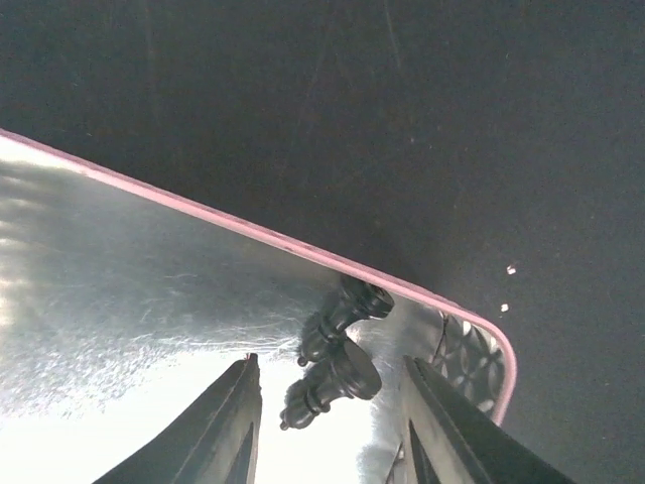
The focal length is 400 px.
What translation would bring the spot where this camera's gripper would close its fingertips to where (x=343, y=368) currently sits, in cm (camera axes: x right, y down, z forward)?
(0.5, 0.8, 3.3)

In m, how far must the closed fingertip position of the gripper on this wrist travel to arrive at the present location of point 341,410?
0.05

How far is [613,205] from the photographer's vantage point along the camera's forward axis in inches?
5.70

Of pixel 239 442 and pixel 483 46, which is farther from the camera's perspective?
pixel 483 46

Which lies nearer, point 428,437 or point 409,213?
point 428,437

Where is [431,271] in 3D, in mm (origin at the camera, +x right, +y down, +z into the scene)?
(41, 10, 141)

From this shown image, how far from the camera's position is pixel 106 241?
13.3 cm

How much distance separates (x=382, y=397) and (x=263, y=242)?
0.07 meters

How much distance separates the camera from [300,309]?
0.14 meters

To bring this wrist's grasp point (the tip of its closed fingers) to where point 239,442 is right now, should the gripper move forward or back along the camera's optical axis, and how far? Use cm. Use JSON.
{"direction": "back", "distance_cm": 1.8}

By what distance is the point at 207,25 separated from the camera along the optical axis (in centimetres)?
13.4

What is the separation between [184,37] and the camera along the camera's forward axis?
0.437 feet

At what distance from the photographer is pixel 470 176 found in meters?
0.14

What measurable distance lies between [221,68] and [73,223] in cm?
7.3

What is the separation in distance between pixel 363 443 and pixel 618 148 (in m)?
0.14

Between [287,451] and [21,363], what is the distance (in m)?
0.10

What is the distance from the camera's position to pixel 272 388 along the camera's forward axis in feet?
0.45

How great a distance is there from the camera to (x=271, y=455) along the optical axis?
0.14 metres

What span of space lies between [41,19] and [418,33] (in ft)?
0.42

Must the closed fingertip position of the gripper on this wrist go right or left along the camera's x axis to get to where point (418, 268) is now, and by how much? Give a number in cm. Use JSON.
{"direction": "right", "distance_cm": 3.3}

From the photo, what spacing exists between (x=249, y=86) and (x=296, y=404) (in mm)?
110

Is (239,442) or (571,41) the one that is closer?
(239,442)

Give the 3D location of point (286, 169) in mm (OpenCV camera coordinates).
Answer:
(-11, -25, 137)

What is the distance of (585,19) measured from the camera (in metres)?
0.14

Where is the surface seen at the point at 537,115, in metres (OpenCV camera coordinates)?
(0.080, -0.046, 0.142)

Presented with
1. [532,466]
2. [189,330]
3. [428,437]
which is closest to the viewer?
[532,466]

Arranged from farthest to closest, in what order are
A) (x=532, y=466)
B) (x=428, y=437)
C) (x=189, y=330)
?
(x=189, y=330)
(x=428, y=437)
(x=532, y=466)
